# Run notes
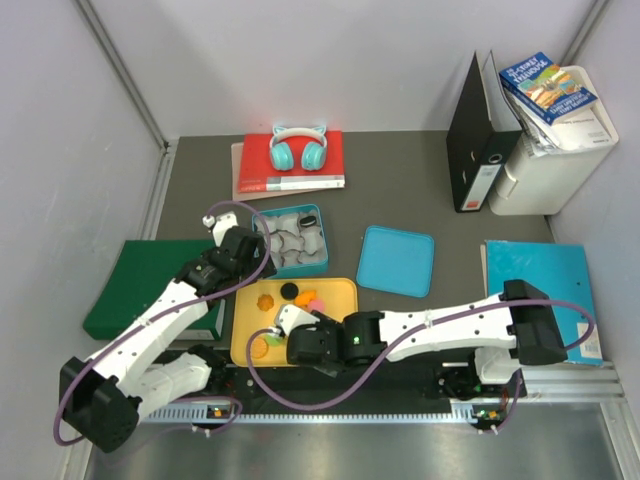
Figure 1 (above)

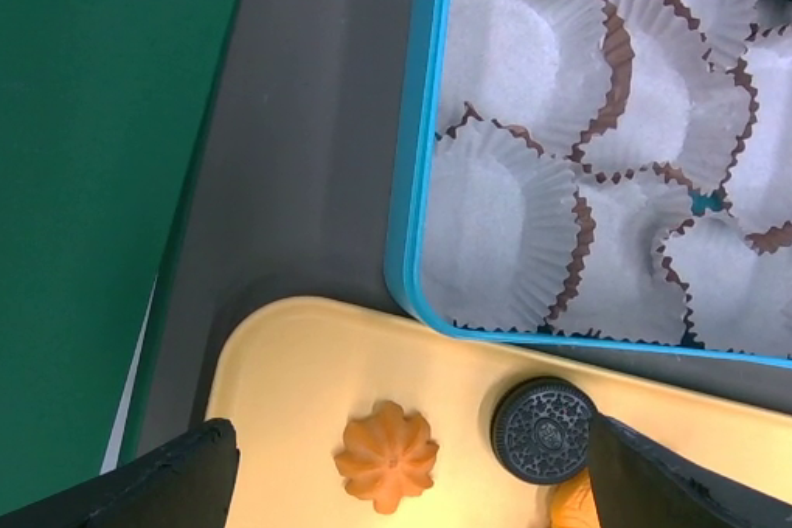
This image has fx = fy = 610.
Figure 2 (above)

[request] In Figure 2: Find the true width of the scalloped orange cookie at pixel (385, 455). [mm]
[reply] 42
